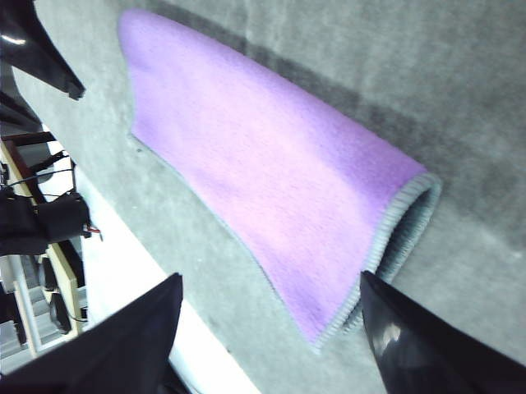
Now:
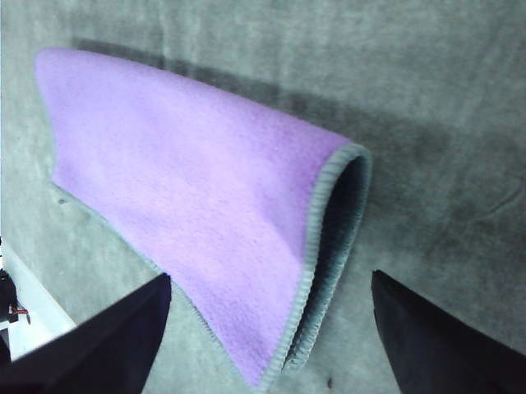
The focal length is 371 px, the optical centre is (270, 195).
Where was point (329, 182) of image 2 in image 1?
[400, 208]
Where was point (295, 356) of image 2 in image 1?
[348, 326]
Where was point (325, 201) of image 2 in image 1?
[396, 222]
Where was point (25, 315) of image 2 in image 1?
[98, 234]
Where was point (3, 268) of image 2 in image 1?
[77, 191]
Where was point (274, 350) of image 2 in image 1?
[330, 318]
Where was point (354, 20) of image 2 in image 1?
[444, 51]
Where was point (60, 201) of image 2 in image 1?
[137, 150]
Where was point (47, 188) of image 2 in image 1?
[122, 132]
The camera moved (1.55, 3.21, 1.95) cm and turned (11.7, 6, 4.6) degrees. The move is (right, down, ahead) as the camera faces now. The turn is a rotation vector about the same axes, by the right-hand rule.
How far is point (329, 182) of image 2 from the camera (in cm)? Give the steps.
In image 1: (400, 208)
Lens distortion: small
Corrected for the turn = (400, 208) rotated by (-11.7, -6, -4.6) degrees = (364, 275)
Parallax in y = 275 - 182 = 93 px
Pixels from centre = 275 - 195 = 80 px
Depth = (focal length × move down - pixels from centre × move ahead) / parallax = (371 × 3.21 - 80 × 1.95) / 93 = (1190.91 - 156) / 93 = 1034.91 / 93 = 11.1 cm
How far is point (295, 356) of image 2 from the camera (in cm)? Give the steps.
In image 1: (348, 326)
Lens distortion: small
Corrected for the turn = (348, 326) rotated by (-11.7, -6, -4.6) degrees = (328, 410)
Parallax in y = 410 - 356 = 54 px
Pixels from centre = 410 - 195 = 215 px
Depth = (focal length × move down - pixels from centre × move ahead) / parallax = (371 × 3.21 - 215 × 1.95) / 54 = (1190.91 - 419.25) / 54 = 771.66 / 54 = 14.3 cm
